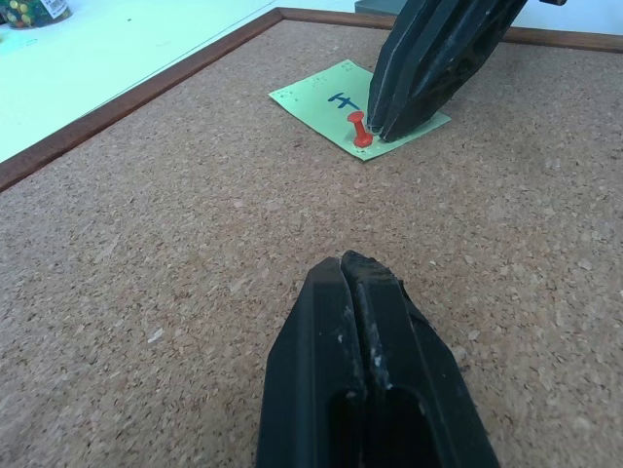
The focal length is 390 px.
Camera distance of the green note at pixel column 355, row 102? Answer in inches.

7.0

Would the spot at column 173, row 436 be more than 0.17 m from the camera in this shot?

No.

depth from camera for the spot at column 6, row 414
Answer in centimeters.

9.0

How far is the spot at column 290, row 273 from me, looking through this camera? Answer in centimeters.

11.3

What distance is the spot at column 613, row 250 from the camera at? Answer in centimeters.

10.8

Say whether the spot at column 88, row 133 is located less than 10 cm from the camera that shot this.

No.

